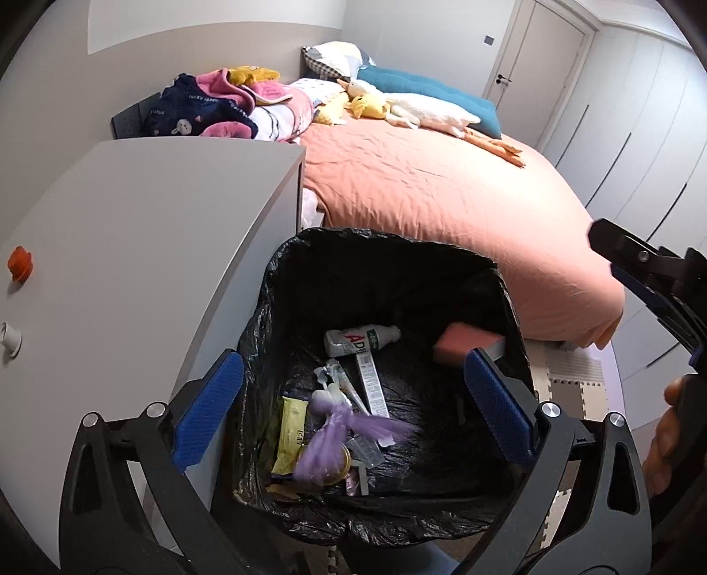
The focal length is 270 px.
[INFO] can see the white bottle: yes
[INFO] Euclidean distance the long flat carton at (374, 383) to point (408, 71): 280.4 cm
